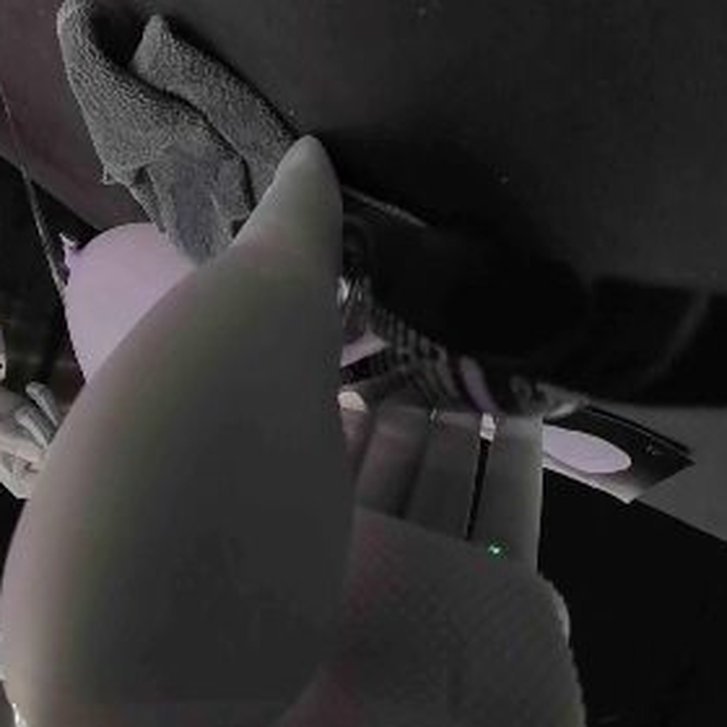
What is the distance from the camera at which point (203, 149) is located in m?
0.12

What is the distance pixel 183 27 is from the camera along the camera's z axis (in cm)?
8.3

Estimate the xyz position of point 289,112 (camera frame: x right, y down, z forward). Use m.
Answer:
(-0.022, -0.069, 0.107)

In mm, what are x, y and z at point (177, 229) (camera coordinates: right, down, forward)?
(-89, -53, 151)

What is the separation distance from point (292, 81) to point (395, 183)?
0.04 meters

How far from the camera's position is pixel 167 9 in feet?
0.25

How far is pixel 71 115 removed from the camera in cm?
16.2

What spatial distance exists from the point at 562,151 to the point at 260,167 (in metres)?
0.10

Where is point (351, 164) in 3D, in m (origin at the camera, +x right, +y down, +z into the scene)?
(-0.002, -0.057, 0.120)

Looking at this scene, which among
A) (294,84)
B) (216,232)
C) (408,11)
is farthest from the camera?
(216,232)

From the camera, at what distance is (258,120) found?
4.13 inches

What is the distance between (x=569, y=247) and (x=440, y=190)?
46 millimetres

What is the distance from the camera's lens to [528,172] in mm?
91

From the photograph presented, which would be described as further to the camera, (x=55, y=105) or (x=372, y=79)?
(x=55, y=105)

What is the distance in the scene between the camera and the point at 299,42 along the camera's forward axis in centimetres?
8.2

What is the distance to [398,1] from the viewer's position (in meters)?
0.06

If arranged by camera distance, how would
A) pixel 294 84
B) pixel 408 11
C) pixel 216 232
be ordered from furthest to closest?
pixel 216 232
pixel 294 84
pixel 408 11

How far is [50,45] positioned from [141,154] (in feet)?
0.30

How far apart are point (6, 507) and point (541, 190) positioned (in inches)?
68.95

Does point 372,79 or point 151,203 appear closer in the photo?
point 372,79

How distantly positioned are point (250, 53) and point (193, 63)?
0.02 metres

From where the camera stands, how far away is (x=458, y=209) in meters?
0.12

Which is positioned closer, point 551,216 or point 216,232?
point 551,216
